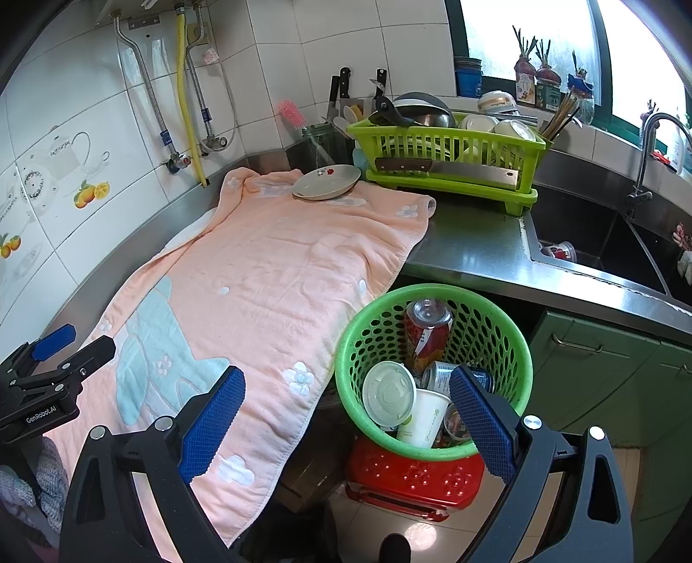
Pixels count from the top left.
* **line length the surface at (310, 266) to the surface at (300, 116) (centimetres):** 50.3
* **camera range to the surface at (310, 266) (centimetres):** 43.8
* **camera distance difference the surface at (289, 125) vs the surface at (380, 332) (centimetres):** 24.3
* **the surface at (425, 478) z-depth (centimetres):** 40.8
